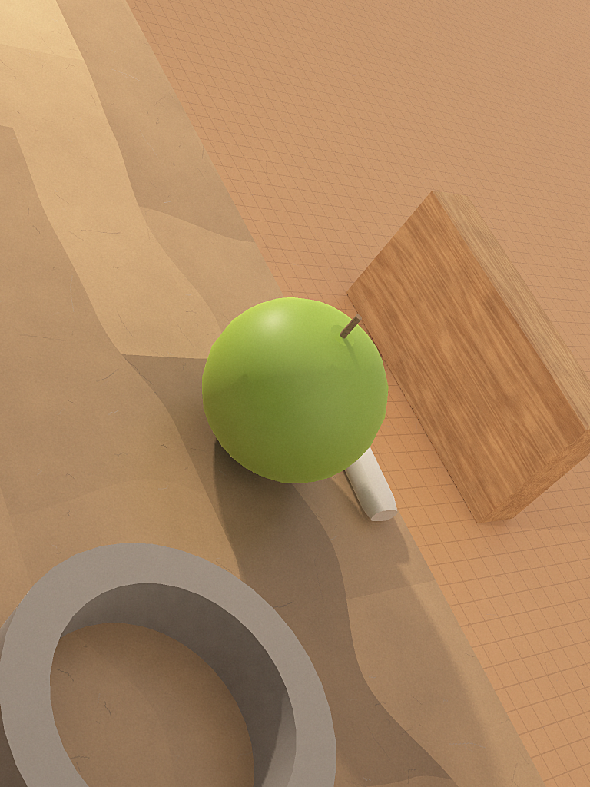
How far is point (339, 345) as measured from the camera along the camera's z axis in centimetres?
39.5

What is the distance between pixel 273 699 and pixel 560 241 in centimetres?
268.5

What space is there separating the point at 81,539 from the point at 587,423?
1526mm

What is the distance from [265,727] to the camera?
1.131 feet

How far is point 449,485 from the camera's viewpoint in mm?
1983

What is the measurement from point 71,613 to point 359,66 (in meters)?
2.74

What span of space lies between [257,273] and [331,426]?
0.14 m

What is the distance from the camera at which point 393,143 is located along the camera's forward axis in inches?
107.18

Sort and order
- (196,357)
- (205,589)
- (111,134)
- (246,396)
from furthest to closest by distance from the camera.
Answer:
1. (111,134)
2. (196,357)
3. (246,396)
4. (205,589)

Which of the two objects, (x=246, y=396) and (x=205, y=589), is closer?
(x=205, y=589)

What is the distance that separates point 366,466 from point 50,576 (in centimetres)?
16.5

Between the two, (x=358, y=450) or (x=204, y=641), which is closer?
(x=204, y=641)

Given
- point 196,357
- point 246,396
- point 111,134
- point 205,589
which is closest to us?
point 205,589

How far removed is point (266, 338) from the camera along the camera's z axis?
0.39m

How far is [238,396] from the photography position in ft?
1.28

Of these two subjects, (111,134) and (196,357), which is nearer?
(196,357)

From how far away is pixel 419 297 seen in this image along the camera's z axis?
204.5cm

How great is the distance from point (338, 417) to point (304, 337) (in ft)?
0.10

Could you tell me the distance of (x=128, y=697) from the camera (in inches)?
13.22

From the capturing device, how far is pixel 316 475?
40.5 cm

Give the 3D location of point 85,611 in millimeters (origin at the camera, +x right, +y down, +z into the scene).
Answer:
(-60, 63, 329)

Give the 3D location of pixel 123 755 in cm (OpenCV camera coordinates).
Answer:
(-4.9, 10.2, 32.3)

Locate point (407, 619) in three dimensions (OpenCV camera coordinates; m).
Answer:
(0.042, 0.083, 0.422)
